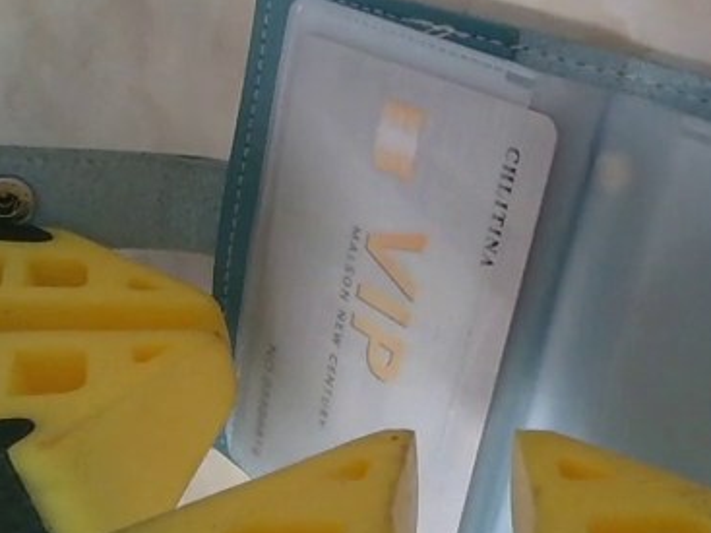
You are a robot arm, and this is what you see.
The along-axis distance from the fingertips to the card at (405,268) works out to 3.4 cm.
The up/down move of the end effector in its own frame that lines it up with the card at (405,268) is 0.7 cm up.
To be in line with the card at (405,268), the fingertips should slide 0.9 cm to the left.
